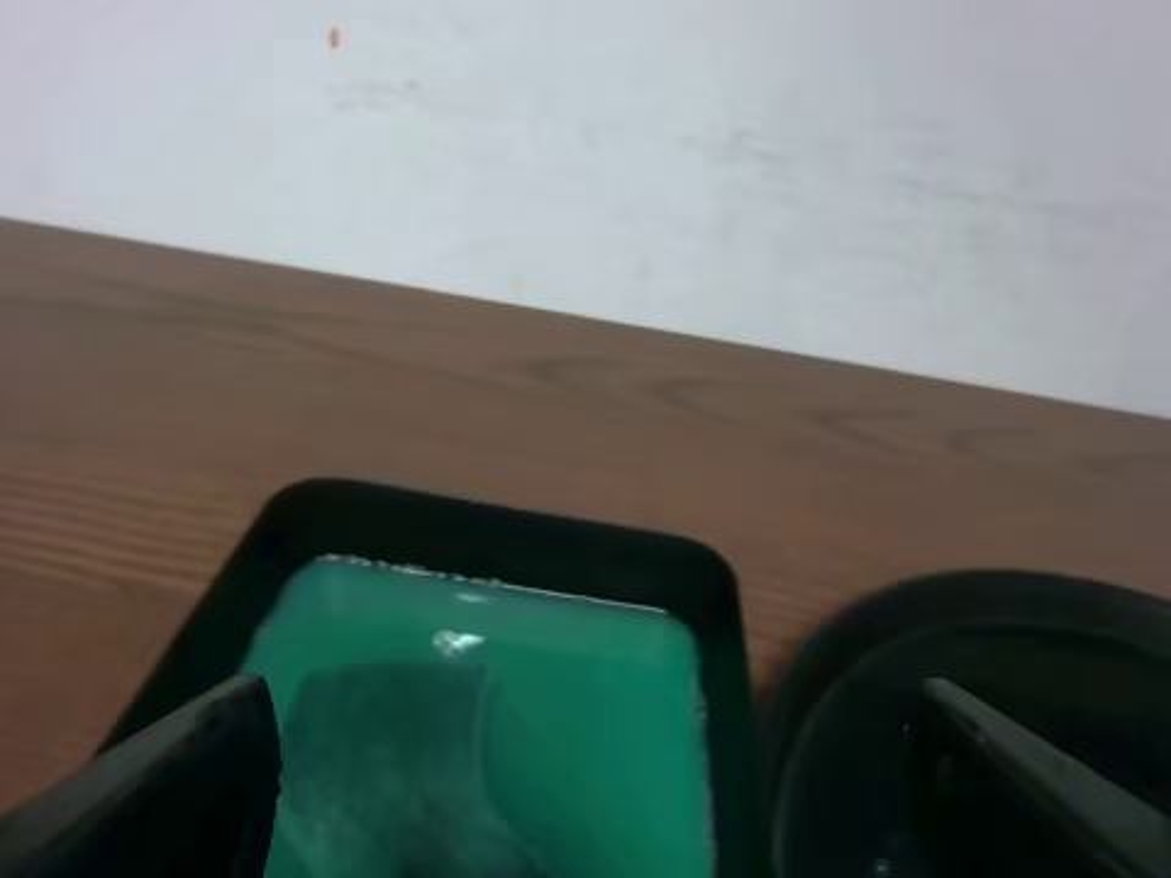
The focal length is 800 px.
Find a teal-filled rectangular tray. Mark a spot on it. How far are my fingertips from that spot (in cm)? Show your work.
Where the fingertips would meet: pixel (583, 720), depth ≈ 9.5 cm
Teal-filled rectangular tray: pixel (442, 620), depth ≈ 32.0 cm
Forward = object depth - fingertip depth = 32.0 - 9.5 = 22.5 cm
Right of the fingertips ≈ -5.9 cm
Down from the fingertips ≈ 3.9 cm
Straight-line distance = sqrt(forward^2 + right^2 + down^2) = sqrt(22.5^2 + (-5.9)^2 + 3.9^2) = 23.6 cm
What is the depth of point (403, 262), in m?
0.600
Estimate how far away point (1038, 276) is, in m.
0.584
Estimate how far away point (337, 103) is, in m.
0.546
